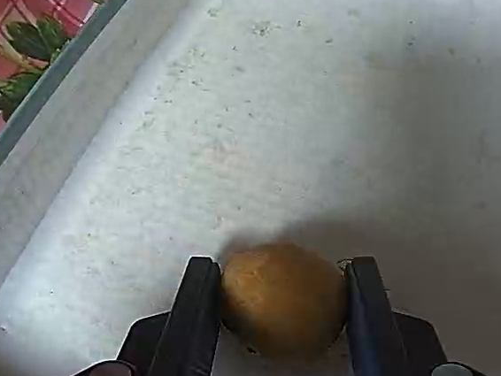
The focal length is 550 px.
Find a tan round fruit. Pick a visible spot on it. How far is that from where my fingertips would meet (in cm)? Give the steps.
Where the fingertips would meet: at (281, 275), depth ≈ 13.1 cm
Tan round fruit: at (284, 301), depth ≈ 10.6 cm
Forward = object depth − fingertip depth = 10.6 − 13.1 = -2.5 cm
Right of the fingertips ≈ 0.1 cm
Down from the fingertips ≈ -0.1 cm
Straight-line distance = √(forward² + right² + down²) = √((-2.5)² + 0.1² + (-0.1)²) = 2.5 cm
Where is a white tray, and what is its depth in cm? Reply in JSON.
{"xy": [466, 69], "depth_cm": 17.8}
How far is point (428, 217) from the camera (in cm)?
14.4
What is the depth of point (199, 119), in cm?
16.3
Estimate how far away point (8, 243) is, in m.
0.127
